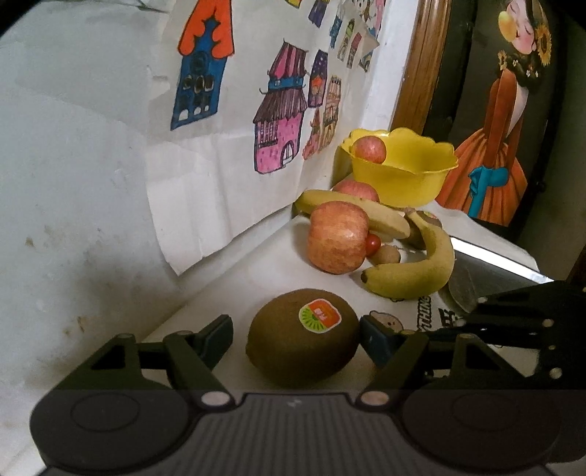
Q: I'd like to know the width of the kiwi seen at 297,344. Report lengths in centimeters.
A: 6.1 cm
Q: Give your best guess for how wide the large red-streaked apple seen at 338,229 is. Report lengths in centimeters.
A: 5.0 cm
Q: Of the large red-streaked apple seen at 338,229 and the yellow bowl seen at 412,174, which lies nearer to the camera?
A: the large red-streaked apple
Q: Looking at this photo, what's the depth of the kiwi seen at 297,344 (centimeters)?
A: 12.3 cm
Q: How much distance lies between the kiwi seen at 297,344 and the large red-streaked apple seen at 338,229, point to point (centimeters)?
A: 12.7 cm
